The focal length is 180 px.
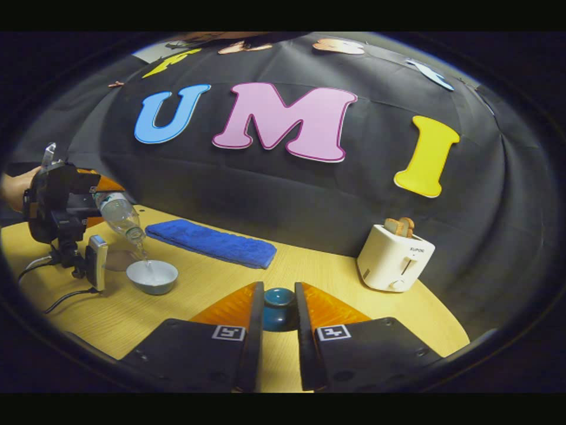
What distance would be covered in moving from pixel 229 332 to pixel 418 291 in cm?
56.5

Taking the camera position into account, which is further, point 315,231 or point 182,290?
point 315,231

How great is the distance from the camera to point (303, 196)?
0.514m

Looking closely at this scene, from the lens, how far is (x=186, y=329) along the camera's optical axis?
5.5 centimetres

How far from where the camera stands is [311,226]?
0.543 meters

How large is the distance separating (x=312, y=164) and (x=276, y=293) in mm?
425

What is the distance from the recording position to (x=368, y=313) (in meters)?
0.263

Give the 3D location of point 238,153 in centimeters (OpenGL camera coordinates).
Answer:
(-13.0, 20.2, -49.2)

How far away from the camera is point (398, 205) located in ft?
1.560

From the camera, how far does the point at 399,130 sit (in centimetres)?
39.1

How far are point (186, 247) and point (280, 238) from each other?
29.7 centimetres

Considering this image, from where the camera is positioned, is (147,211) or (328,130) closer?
(328,130)

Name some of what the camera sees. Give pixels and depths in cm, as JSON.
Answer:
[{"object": "teacup lid", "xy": [277, 307], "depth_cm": 11.2}, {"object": "wooden table", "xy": [183, 301], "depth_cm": 20.9}]

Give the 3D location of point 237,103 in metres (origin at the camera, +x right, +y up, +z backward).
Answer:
(-0.134, 0.391, -0.430)

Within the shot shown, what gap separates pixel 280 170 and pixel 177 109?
0.490 metres

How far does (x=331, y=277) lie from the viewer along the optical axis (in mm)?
400

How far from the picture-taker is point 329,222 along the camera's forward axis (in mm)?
530

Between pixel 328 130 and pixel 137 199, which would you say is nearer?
pixel 328 130
